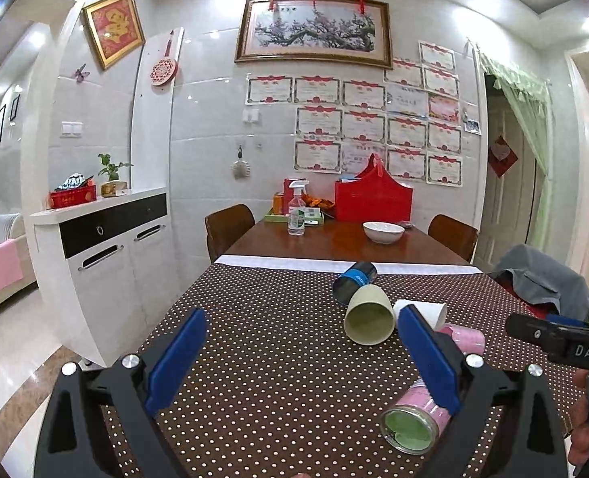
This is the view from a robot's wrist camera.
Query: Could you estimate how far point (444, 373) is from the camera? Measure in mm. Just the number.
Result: 65
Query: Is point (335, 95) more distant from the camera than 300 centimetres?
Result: No.
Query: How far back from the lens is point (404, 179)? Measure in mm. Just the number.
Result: 1392
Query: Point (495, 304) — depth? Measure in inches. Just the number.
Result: 17.6
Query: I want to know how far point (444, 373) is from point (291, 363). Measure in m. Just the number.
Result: 0.303
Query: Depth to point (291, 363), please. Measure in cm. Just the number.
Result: 33.0
